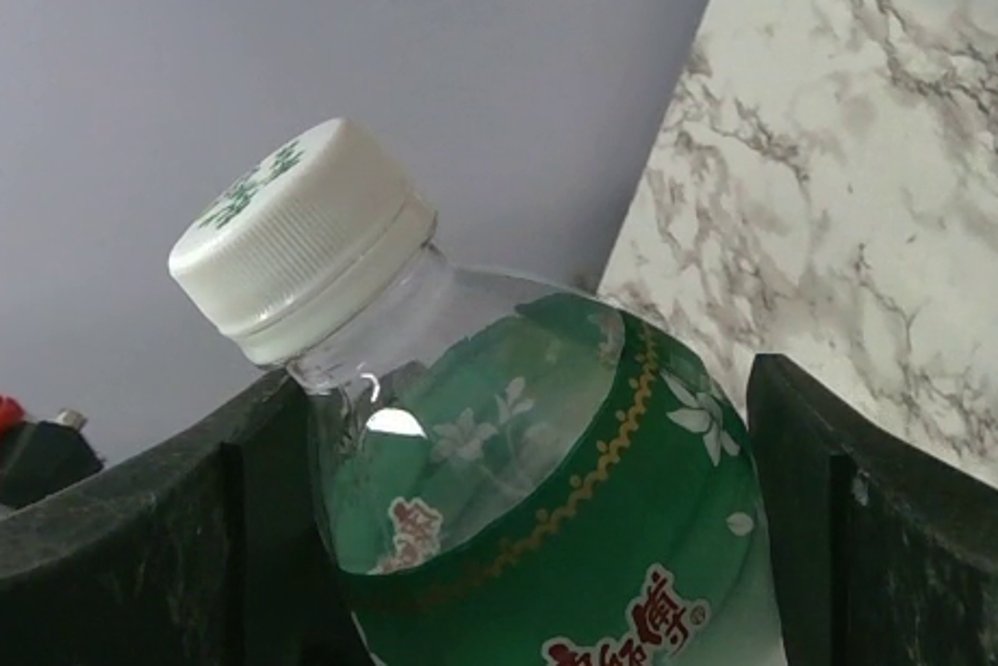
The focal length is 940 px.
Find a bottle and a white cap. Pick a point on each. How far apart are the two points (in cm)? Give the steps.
Bottle: pixel (536, 478), depth ≈ 11.0 cm
White cap: pixel (306, 235), depth ≈ 10.6 cm
Difference in the image plane ≈ 3.8 cm
Depth difference = 11.0 − 10.6 = 0.4 cm
Total distance = √(difference in the image plane² + depth difference²) = √(3.8² + 0.4²) = 3.8 cm
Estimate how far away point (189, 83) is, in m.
0.63
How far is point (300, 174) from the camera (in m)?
0.11
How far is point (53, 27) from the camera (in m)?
0.59
